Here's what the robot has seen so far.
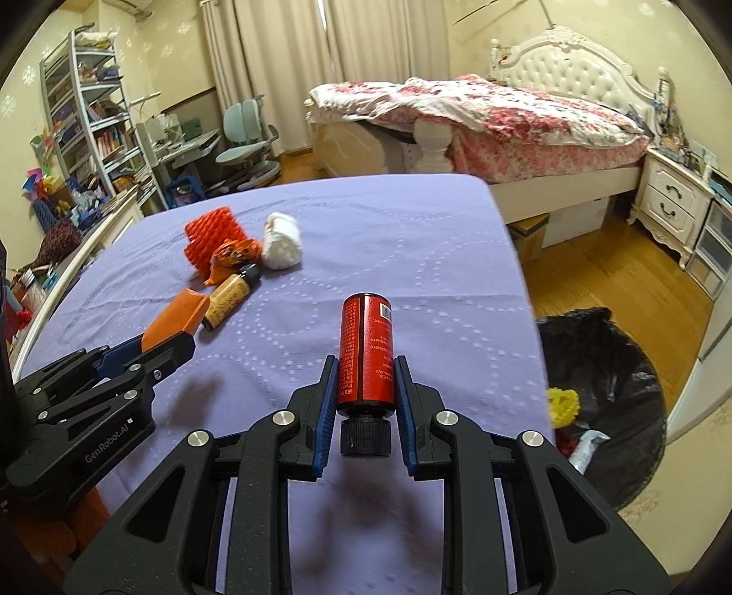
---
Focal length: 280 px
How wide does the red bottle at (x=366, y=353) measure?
roughly 2.2 centimetres
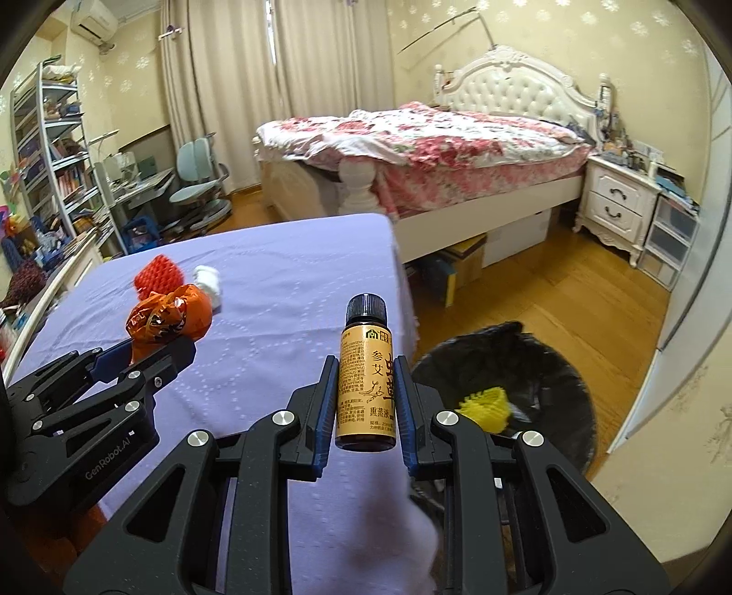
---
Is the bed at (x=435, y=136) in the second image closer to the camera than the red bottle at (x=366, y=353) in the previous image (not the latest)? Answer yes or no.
no
